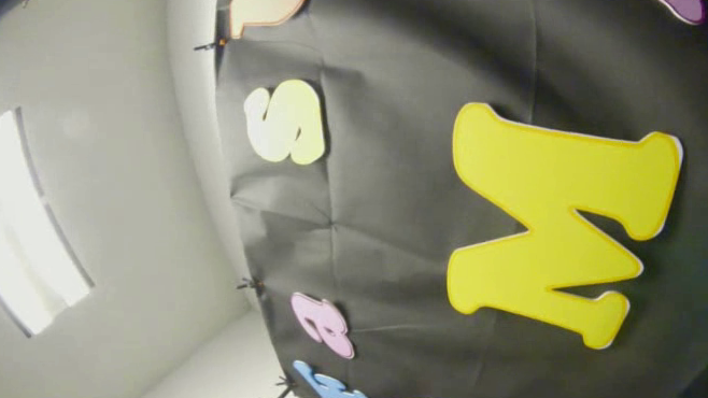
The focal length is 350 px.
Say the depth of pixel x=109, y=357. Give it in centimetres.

151.8

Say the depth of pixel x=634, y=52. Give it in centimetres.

25.7

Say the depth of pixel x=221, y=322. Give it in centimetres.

221.7

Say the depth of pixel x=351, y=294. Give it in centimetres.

71.0

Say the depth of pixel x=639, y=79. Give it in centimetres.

26.6

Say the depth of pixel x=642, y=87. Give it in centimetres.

26.6

